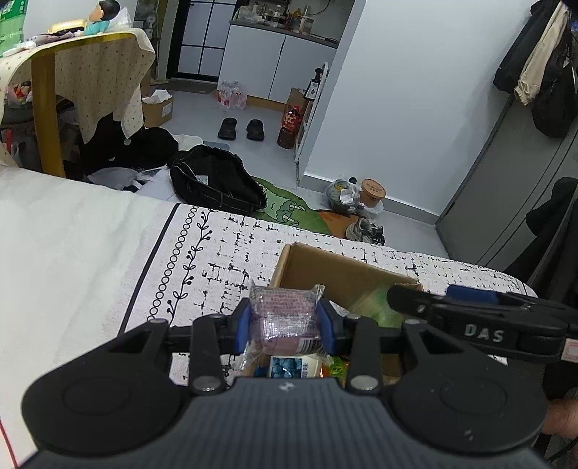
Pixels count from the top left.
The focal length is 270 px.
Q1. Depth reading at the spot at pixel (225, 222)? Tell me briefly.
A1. 16 inches or so.

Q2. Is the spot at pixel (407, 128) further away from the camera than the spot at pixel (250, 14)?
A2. no

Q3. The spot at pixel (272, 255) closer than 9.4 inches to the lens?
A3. no

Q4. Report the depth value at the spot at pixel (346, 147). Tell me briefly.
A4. The camera is 50 inches from the spot at pixel (346, 147).

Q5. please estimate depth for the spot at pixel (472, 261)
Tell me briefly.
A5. It's about 46 inches away.

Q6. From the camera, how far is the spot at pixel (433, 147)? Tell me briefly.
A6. It's about 48 inches away.

